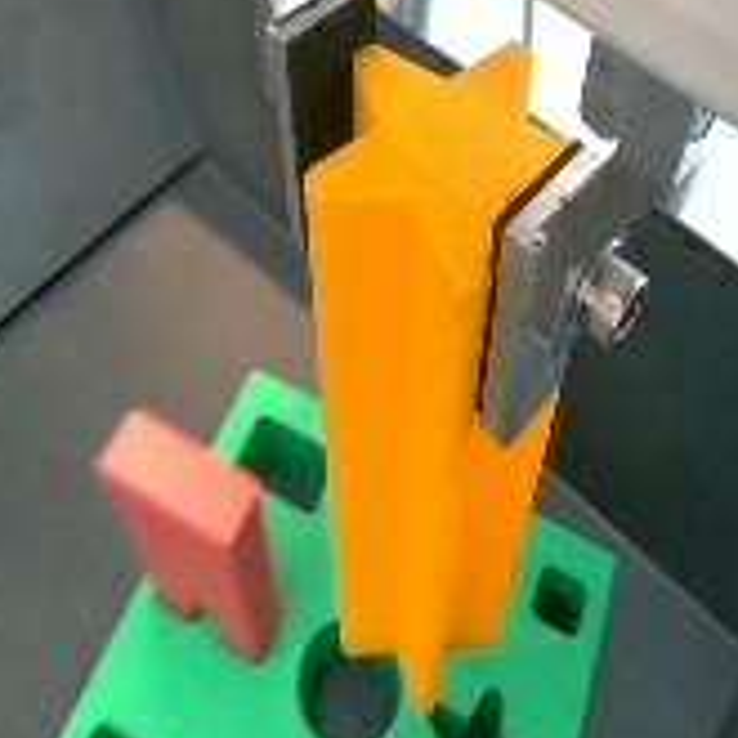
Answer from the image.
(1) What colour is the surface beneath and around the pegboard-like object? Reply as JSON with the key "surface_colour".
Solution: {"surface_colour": "dark grey"}
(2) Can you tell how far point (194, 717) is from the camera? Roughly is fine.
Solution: It's roughly 13 in from the lens.
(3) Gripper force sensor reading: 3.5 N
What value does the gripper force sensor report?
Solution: The gripper force sensor reports 3.5 N.
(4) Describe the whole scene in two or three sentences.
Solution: A metal gripper holds a tall orange star-shaped block above a green board with cut-out holes. A red block stands upright on the board to the left. Dark grey surfaces surround the board, with a bright area at the top right.
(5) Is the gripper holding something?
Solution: Yes, it is.
